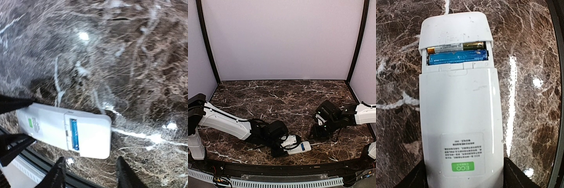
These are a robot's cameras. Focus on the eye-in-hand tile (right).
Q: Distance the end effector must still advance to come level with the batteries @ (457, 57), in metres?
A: About 0.032 m
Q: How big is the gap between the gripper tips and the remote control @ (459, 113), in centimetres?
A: About 4.3 cm
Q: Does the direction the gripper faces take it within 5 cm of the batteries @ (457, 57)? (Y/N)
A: N
